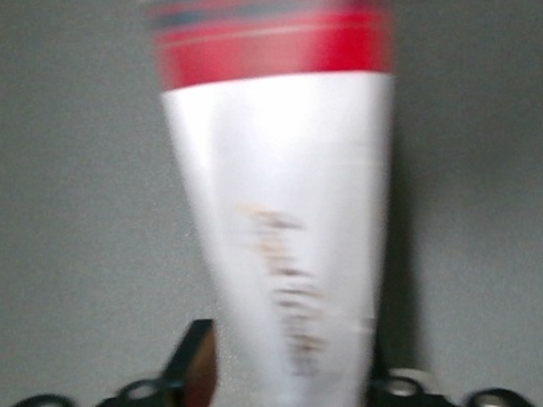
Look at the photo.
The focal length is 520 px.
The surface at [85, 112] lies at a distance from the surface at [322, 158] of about 12 centimetres.
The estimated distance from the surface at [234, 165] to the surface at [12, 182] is 13 centimetres.
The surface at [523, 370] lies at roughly 19 centimetres from the camera.
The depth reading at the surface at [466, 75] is 17 centimetres.
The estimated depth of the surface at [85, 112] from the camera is 20 centimetres.
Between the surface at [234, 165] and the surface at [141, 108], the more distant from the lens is the surface at [141, 108].
